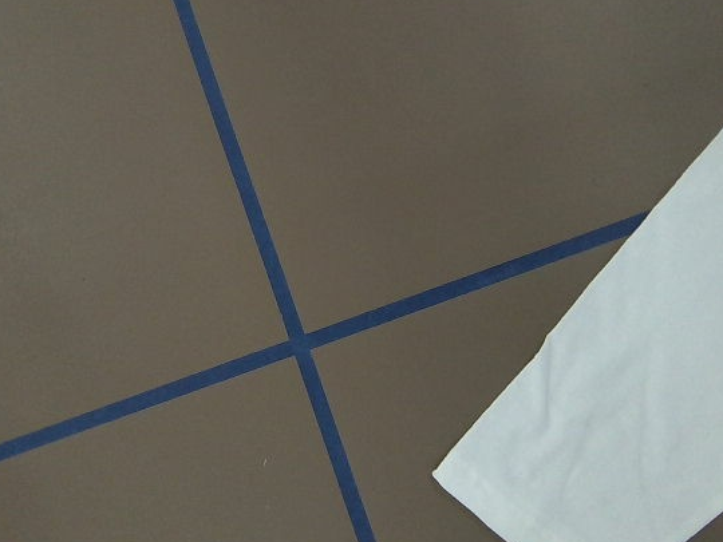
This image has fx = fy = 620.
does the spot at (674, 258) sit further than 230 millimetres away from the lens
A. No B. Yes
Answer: B
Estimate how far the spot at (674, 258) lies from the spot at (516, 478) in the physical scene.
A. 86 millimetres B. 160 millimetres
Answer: B
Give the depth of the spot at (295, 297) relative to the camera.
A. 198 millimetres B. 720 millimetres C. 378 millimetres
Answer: C
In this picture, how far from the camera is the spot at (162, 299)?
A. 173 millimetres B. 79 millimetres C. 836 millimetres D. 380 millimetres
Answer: D
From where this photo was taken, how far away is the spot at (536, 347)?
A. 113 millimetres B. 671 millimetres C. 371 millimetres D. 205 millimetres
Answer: C
